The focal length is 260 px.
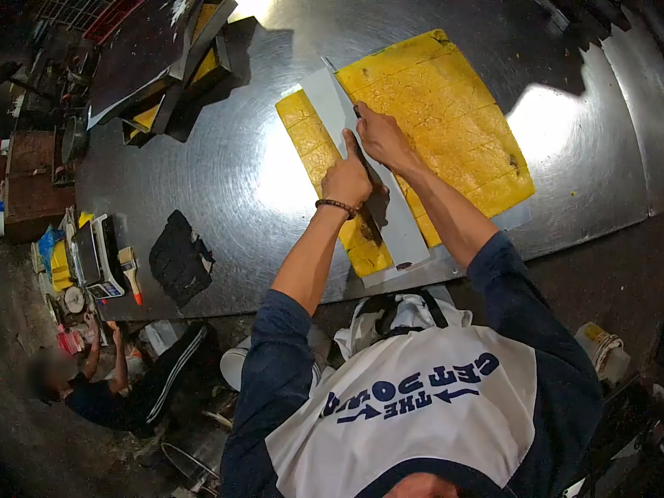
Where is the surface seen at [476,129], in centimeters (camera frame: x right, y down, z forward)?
(28.8, -23.9, 41.1)

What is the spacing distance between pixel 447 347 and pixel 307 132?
0.462 meters

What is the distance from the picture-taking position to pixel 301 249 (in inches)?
13.73

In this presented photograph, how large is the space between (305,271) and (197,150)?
499mm

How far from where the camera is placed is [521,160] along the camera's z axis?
0.396m

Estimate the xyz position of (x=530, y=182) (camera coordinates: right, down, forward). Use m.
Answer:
(0.415, -0.138, 0.402)

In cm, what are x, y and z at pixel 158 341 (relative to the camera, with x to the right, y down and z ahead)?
(-121.2, 64.6, 138.8)

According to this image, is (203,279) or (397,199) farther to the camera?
(203,279)

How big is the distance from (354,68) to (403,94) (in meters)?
0.122

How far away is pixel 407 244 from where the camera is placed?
0.459 metres

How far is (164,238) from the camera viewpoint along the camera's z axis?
642 mm

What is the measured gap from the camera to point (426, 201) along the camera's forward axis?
0.353 m

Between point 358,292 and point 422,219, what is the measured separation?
210mm

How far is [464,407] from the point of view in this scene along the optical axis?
0.581 feet

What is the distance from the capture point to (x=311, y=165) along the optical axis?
49.7 cm

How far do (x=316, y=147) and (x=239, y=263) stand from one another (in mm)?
335

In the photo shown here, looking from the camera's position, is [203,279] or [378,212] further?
[203,279]

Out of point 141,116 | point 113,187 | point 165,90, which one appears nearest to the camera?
point 165,90

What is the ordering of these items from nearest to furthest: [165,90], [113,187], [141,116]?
[165,90] → [141,116] → [113,187]

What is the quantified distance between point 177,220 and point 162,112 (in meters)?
0.305

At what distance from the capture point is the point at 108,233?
2.256 feet

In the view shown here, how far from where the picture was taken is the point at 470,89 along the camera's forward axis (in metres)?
0.393
